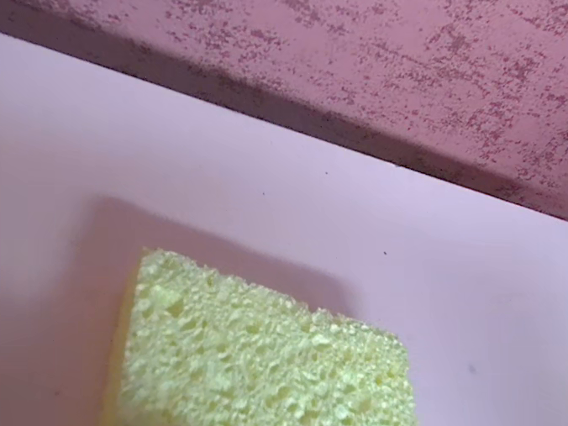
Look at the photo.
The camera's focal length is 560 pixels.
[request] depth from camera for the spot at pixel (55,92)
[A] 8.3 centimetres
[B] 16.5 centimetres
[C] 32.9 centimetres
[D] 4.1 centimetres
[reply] B
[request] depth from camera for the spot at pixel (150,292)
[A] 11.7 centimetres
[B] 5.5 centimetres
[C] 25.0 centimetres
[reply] A
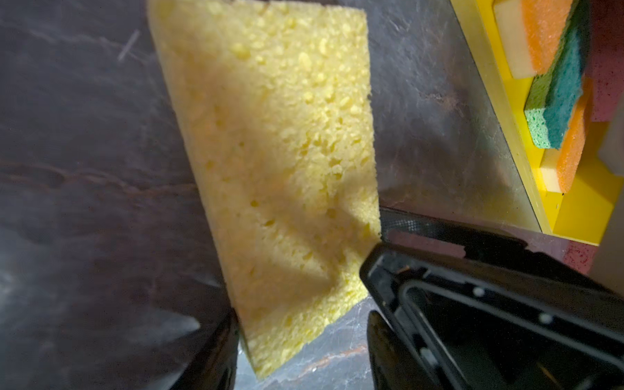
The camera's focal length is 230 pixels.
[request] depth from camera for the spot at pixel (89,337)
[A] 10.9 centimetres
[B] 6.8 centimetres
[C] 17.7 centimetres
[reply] B
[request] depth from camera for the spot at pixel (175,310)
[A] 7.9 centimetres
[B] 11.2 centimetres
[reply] A
